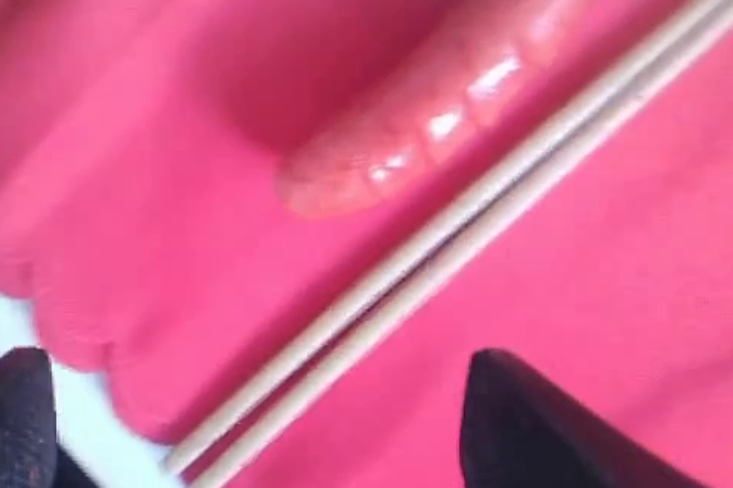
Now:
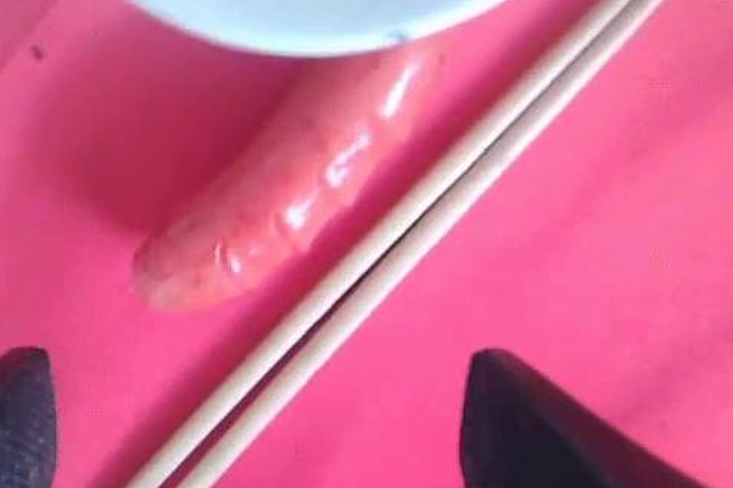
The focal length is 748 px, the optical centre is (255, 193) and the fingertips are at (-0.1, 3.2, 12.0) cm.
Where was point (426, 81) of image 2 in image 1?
[575, 11]
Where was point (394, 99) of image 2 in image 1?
[543, 26]
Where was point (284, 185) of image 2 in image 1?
[429, 100]
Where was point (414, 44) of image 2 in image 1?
out of view
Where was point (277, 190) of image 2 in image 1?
[422, 105]
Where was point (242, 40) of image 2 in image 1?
out of view
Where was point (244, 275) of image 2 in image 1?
[382, 185]
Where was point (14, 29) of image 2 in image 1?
out of view
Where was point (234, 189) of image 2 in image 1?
[380, 103]
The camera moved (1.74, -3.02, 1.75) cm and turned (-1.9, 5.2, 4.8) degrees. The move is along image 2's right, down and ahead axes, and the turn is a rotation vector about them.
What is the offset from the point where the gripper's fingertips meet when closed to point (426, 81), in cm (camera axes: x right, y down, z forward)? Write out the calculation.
In image 1: (575, 11)
Lens distortion: small
Corrected for the turn = (575, 11) rotated by (1.9, -5.2, -4.8) degrees = (483, -32)
Parallax in y = -32 − 81 = -113 px
Pixels from centre = -32 − 193 = -225 px
Depth = (focal length × move down − pixels from centre × move ahead) / parallax = (748 × (-3.02) − (-225) × 1.75) / (-113) = (-2258.96 − (-393.75)) / (-113) = -1865.21 / (-113) = 16.5 cm
Right of the camera = (x − centre x) × depth / focal length = (426 − 255) × 16.5 / 748 = 3.8 cm
Down from the camera = (y − centre y) × depth / focal length = (81 − 193) × 16.5 / 748 = -2.5 cm
Offset = (right, down, depth) − fingertips = (3.8, -2.5, 16.5) − (-0.1, 3.2, 12.0) = (3.9, -5.7, 4.5) cm
Would closing now pinch that exact spot? no
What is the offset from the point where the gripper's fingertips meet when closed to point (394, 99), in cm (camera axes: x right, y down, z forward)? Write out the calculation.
In image 1: (543, 26)
Lens distortion: small
Corrected for the turn = (543, 26) rotated by (1.9, -5.2, -4.8) degrees = (454, -15)
Parallax in y = -15 − 99 = -114 px
Pixels from centre = -15 − 193 = -208 px
Depth = (focal length × move down − pixels from centre × move ahead) / parallax = (748 × (-3.02) − (-208) × 1.75) / (-114) = (-2258.96 − (-364)) / (-114) = -1894.96 / (-114) = 16.6 cm
Right of the camera = (x − centre x) × depth / focal length = (394 − 255) × 16.6 / 748 = 3.1 cm
Down from the camera = (y − centre y) × depth / focal length = (99 − 193) × 16.6 / 748 = -2.1 cm
Offset = (right, down, depth) − fingertips = (3.1, -2.1, 16.6) − (-0.1, 3.2, 12.0) = (3.2, -5.3, 4.6) cm
Would closing now pinch that exact spot? no
